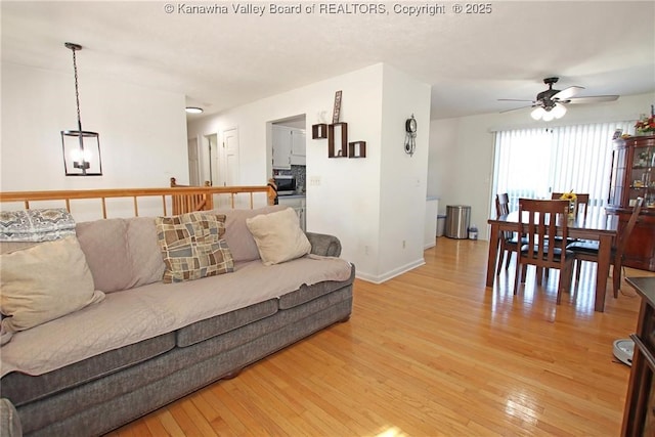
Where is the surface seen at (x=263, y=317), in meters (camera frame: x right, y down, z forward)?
(-0.40, 0.62, 1.99)

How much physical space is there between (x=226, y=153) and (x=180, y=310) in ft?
15.2

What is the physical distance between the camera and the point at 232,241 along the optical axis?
2.53 metres

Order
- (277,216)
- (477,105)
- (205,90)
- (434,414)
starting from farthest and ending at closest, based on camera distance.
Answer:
(477,105) > (205,90) > (277,216) > (434,414)

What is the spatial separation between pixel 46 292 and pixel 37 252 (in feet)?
0.73

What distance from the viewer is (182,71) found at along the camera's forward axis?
3643 millimetres

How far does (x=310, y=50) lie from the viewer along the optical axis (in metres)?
3.01

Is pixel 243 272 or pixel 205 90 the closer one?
pixel 243 272

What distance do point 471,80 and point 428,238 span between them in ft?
8.58

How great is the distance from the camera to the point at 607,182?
4.86 metres

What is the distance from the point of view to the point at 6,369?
1168 mm

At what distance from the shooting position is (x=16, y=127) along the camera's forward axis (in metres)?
3.51

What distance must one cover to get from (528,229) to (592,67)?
6.35ft

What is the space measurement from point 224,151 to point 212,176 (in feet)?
2.82

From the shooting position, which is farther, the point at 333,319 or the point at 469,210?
the point at 469,210

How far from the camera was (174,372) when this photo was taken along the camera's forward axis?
5.38 feet

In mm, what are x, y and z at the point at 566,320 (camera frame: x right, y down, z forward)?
(2041, 874, 2721)

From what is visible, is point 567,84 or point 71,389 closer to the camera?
point 71,389

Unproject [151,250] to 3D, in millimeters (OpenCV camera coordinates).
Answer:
(-1167, 211, 2117)

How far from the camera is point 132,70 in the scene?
11.9 feet

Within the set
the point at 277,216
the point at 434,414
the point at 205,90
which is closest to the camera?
the point at 434,414

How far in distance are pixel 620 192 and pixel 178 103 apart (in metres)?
6.36

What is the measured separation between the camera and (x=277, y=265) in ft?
8.03
